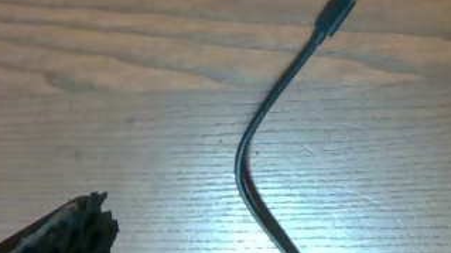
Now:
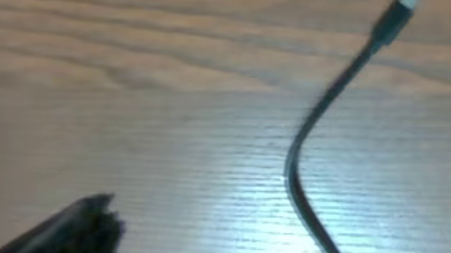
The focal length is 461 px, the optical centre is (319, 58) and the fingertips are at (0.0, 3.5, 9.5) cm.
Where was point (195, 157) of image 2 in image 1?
[142, 160]
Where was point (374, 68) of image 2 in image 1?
[319, 59]
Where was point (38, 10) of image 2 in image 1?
out of view
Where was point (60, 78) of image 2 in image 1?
out of view
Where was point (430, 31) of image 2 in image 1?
[373, 20]
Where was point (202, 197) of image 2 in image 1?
[152, 200]
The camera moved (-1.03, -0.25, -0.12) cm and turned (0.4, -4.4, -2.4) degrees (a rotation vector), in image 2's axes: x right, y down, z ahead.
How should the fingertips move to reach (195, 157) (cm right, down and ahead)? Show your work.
Same point in image 1: (142, 160)
Lens distortion: small
Without the rotation = (142, 160) rotated by (-0.4, 4.4, 2.4) degrees = (177, 154)
Shift in x = 177 - 195 = -18 px
Pixels from centre = 177 - 319 = -142 px
Depth = (focal length * move right - pixels from centre * move ahead) / shift = (461 * (-1.03) - (-142) * (-0.12)) / (-18) = (-474.83 - 17.04) / (-18) = -491.87 / (-18) = 27.3 cm
Right of the camera = (x - centre x) * depth / focal length = (195 - 319) * 27.3 / 461 = -7.3 cm
Down from the camera = (y - centre y) * depth / focal length = (157 - 58) * 27.3 / 461 = 5.9 cm
From the fingertips = (right, down, depth) - fingertips = (-7.3, 5.9, 27.3) - (0.0, 3.5, 9.5) = (-7.3, 2.4, 17.8) cm
Would closing now pinch that exact spot? no
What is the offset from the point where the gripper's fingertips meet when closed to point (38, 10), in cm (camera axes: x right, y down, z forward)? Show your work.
Same point in image 1: out of view, so can't triangulate
Estimated depth: about 27.1 cm
Right of the camera: about -16.7 cm
Down from the camera: about -2.9 cm
From the fingertips = (right, down, depth) - fingertips = (-16.7, -2.9, 27.1) - (0.0, 3.5, 9.5) = (-16.7, -6.4, 17.6) cm
Would closing now pinch that exact spot? no
